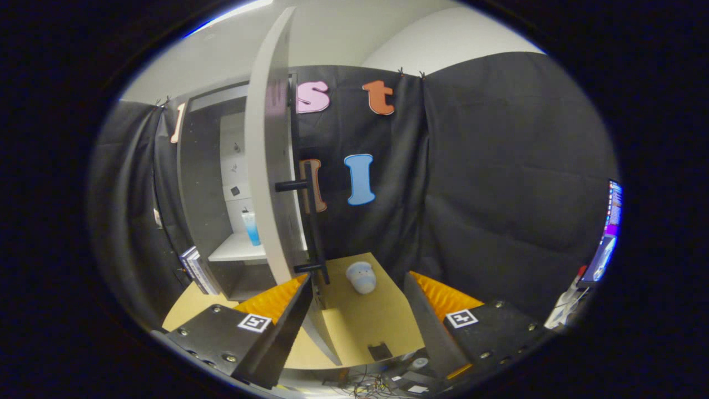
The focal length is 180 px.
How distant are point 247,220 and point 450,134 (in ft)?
3.204

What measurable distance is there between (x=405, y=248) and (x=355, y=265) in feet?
1.482

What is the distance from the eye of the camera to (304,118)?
0.770 meters

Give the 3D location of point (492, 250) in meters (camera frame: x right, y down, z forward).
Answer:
(0.620, 0.257, 0.613)

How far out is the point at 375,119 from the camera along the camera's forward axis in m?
0.861

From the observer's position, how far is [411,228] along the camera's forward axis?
1.054m

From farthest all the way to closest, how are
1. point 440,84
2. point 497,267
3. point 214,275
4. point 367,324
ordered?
point 440,84, point 497,267, point 367,324, point 214,275

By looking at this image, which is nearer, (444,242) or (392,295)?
(392,295)

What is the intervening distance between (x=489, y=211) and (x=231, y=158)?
1142 millimetres

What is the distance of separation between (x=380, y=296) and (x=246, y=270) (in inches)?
23.21

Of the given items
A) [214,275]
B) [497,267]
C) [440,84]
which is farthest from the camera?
[440,84]

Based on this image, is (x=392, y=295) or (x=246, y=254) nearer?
(x=246, y=254)

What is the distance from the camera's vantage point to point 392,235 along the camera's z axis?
1.033 metres

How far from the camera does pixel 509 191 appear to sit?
53.2 cm

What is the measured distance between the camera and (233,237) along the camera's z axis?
60.6cm

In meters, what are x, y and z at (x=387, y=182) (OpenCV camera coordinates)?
(0.176, -0.106, 0.953)

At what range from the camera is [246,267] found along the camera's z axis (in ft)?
2.188

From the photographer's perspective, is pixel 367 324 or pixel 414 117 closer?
pixel 367 324

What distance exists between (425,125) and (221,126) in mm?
1035

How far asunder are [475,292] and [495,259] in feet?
0.860

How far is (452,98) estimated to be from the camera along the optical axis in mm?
688

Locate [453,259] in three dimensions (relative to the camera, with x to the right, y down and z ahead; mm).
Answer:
(533, 364, 830)

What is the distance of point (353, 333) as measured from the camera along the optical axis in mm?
445
